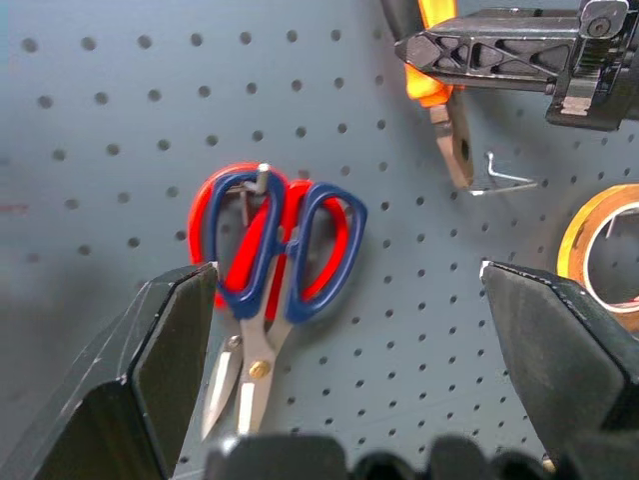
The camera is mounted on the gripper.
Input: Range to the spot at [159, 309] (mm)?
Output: About 75 millimetres.
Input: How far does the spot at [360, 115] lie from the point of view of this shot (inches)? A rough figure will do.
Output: About 9 inches.
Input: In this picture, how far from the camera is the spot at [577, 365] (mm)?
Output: About 70 millimetres.
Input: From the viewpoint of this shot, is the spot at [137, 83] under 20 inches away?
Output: Yep.
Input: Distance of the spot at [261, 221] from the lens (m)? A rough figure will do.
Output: About 0.20 metres.
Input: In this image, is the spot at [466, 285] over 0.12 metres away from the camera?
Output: Yep.
